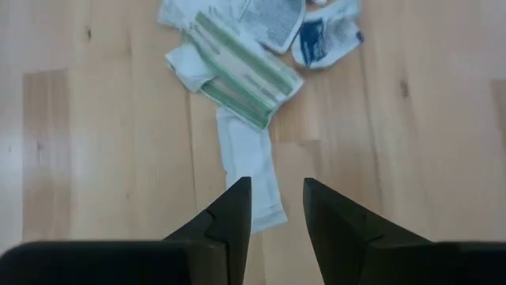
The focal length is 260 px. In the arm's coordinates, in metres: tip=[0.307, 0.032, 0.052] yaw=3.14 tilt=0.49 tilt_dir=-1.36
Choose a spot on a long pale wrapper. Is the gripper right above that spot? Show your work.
Long pale wrapper: pixel (251, 161)
Going straight down, the gripper lands at: (278, 182)
Error right in the picture ~ -0.018 m
Error up in the picture ~ 0.014 m
Picture right, in the arm's axes = (cos(yaw), sin(yaw)) = (cos(3.14), sin(3.14)) = (-1.000, 0.002)
Picture up, in the arm's axes = (-sin(yaw), cos(yaw)) = (-0.002, -1.000)
Move = error right * picture right + error up * picture up = -0.018 * (-1.000, 0.002) + 0.014 * (-0.002, -1.000) = (0.018, -0.014) m
Goal = tip + move = (0.307, 0.032) + (0.018, -0.014) = (0.325, 0.018) m
Distance to move = sqrt(0.018**2 + (-0.014)**2) = 0.023 m
Lined up (within 0.02 m)? 0.023 >= 0.02, so no
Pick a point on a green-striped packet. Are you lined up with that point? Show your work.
Green-striped packet: pixel (238, 75)
Going straight down, the gripper lands at: (278, 182)
Error right in the picture ~ -0.026 m
Error up in the picture ~ 0.071 m
Picture right, in the arm's axes = (cos(yaw), sin(yaw)) = (cos(3.14), sin(3.14)) = (-1.000, 0.002)
Picture up, in the arm's axes = (-sin(yaw), cos(yaw)) = (-0.002, -1.000)
Move = error right * picture right + error up * picture up = -0.026 * (-1.000, 0.002) + 0.071 * (-0.002, -1.000) = (0.026, -0.071) m
Goal = tip + move = (0.307, 0.032) + (0.026, -0.071) = (0.333, -0.039) m
Distance to move = sqrt(0.026**2 + (-0.071)**2) = 0.076 m
Lined up (within 0.02 m)? 0.076 >= 0.02, so no
